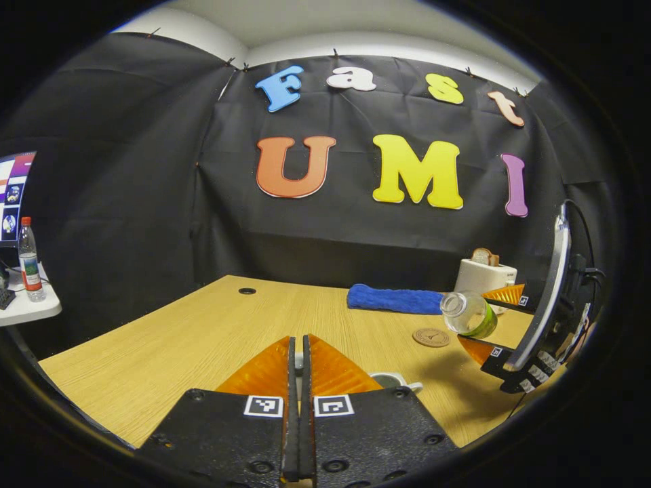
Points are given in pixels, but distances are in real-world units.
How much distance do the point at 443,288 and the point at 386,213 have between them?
380 millimetres

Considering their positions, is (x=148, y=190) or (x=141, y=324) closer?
(x=141, y=324)

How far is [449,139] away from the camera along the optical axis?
66.5 centimetres

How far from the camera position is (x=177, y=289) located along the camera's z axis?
2.385 ft

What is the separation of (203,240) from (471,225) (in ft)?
3.489

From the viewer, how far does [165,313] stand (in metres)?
0.355

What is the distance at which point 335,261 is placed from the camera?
2.459 feet

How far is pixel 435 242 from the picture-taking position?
0.690 meters

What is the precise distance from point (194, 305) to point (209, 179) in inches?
24.33

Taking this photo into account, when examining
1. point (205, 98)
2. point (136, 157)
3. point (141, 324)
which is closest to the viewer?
point (141, 324)

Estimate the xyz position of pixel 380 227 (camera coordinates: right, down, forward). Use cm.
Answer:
(19.0, -6.5, 72.2)

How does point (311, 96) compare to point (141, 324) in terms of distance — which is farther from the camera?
point (311, 96)

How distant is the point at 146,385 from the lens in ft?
0.460

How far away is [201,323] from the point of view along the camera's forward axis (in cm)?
35.7

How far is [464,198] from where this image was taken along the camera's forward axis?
66.4 centimetres

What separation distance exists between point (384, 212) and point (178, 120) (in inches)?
37.45

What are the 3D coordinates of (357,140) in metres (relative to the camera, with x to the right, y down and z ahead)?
(0.136, -0.451, 0.746)

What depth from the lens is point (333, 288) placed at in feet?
2.441

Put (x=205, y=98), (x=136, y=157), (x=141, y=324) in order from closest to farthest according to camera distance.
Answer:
(x=141, y=324), (x=136, y=157), (x=205, y=98)

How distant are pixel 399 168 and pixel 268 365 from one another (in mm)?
785

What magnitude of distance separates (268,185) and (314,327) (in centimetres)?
61.5

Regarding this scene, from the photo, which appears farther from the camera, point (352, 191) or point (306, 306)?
point (352, 191)

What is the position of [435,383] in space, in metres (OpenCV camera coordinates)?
(0.177, 0.233, 0.232)
